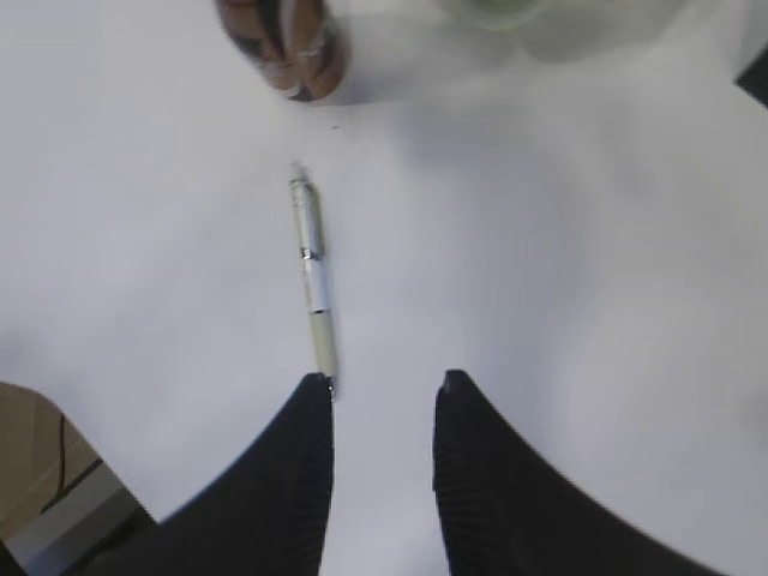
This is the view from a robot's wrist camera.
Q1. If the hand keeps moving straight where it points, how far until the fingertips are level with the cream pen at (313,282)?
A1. 9.1 in.

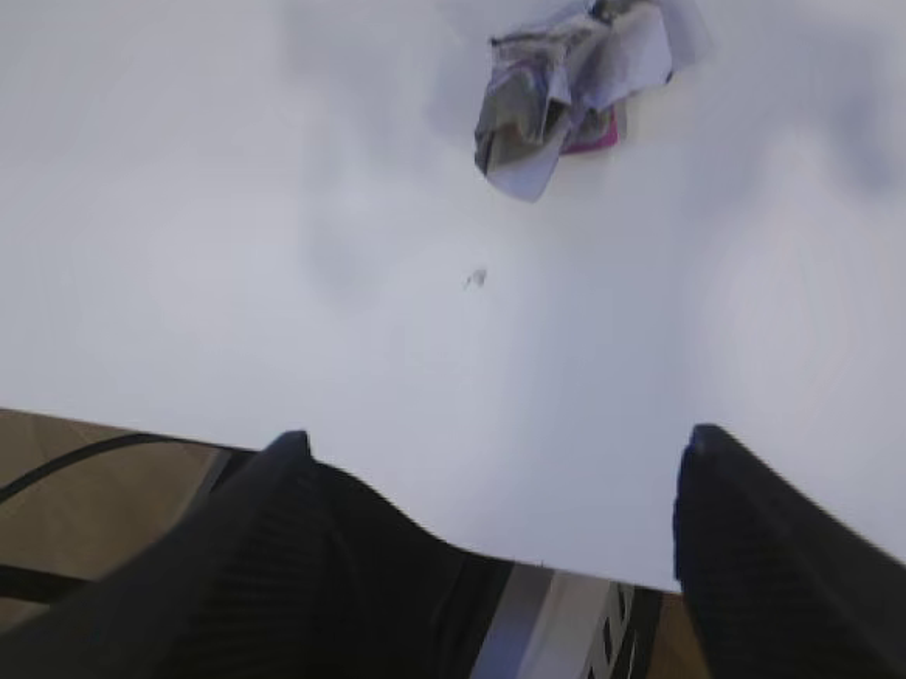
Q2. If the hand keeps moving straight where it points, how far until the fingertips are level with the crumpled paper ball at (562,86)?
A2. 3.4 in.

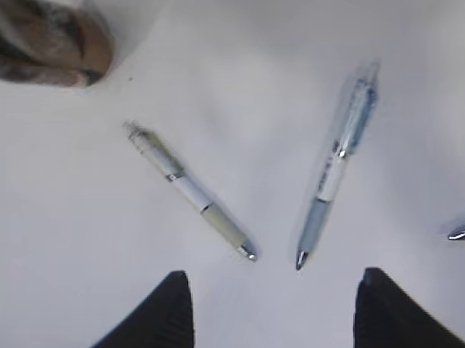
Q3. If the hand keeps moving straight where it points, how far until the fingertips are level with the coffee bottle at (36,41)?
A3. 8.5 in.

